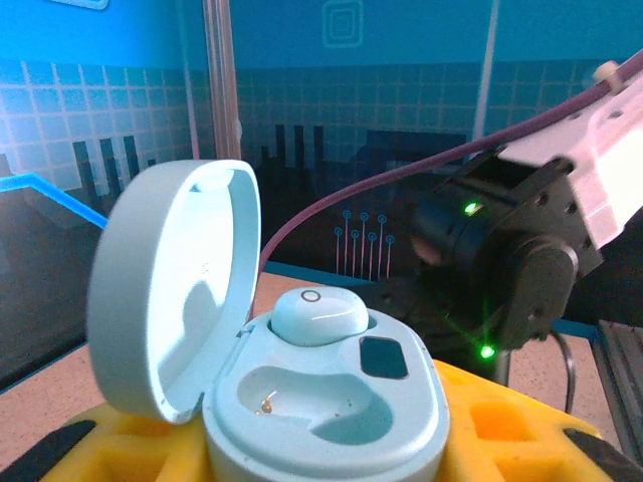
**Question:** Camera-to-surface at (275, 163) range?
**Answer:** ~81.6 cm

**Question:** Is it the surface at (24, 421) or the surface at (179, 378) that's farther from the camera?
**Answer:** The surface at (24, 421)

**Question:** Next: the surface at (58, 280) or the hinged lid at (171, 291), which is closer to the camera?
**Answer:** The hinged lid at (171, 291)

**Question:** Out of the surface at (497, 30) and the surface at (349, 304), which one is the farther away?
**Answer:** The surface at (497, 30)

